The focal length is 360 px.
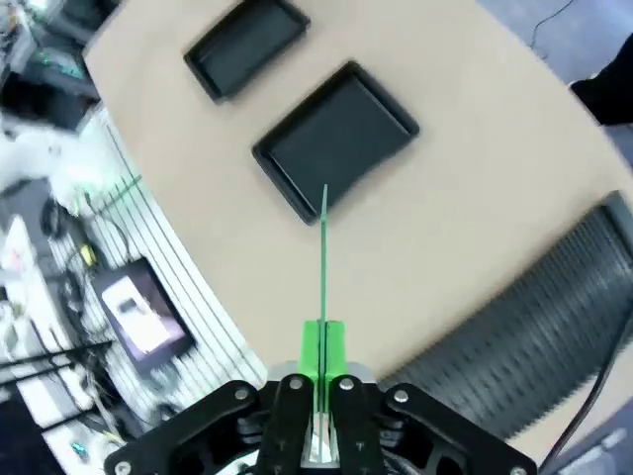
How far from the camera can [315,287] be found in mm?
481

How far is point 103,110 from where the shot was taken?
803mm

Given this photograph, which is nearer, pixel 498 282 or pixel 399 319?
pixel 498 282

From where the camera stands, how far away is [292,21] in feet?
1.566

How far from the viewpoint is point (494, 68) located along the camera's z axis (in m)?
0.393

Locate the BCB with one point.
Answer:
(322,248)

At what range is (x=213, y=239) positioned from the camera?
0.532 m

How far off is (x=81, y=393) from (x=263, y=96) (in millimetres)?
938

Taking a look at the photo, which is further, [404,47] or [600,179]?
[404,47]

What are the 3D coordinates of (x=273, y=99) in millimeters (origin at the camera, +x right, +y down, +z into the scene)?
(-63, -220, 493)

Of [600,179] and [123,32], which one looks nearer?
[600,179]

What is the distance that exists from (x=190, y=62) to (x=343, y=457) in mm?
602

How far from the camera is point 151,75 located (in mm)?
569

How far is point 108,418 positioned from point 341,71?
0.990 metres

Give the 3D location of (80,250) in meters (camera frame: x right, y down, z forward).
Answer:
(-0.609, 0.008, 0.777)

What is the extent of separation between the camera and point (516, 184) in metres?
0.393

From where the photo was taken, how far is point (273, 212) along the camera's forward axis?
498 millimetres

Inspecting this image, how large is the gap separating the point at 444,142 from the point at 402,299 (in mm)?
209
